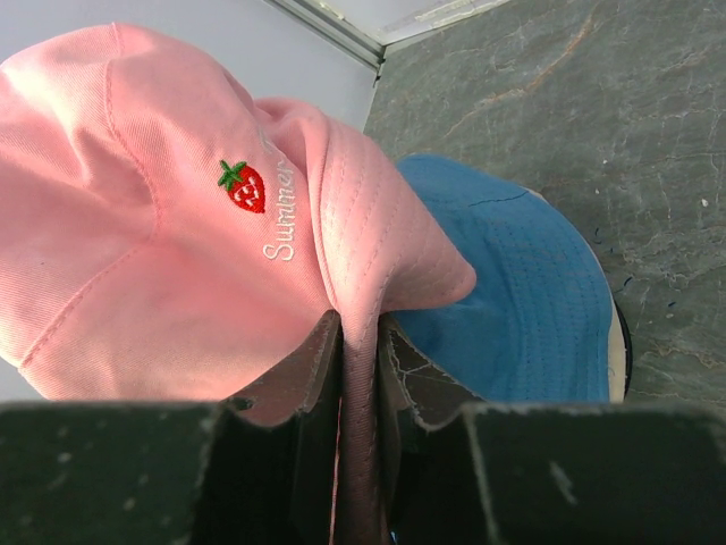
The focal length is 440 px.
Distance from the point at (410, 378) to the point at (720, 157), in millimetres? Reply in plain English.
A straight line from the point at (720, 157) to the point at (410, 378) would be 301 mm long.
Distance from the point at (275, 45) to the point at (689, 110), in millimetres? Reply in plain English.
A straight line from the point at (689, 110) to the point at (275, 45) would be 552 mm long.
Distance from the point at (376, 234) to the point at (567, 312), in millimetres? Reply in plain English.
A straight line from the point at (567, 312) to the point at (376, 234) would be 128 mm long.
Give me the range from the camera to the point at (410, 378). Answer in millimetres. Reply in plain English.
The photo places the point at (410, 378) at a depth of 90 mm.
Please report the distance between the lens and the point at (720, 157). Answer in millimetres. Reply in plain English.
The estimated depth of the point at (720, 157) from the camera is 277 mm.
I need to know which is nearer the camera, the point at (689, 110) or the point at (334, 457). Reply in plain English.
Measured from the camera, the closer of the point at (689, 110) and the point at (334, 457) is the point at (334, 457).
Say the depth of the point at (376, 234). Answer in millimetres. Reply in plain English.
The camera is separated from the point at (376, 234) by 130 mm.
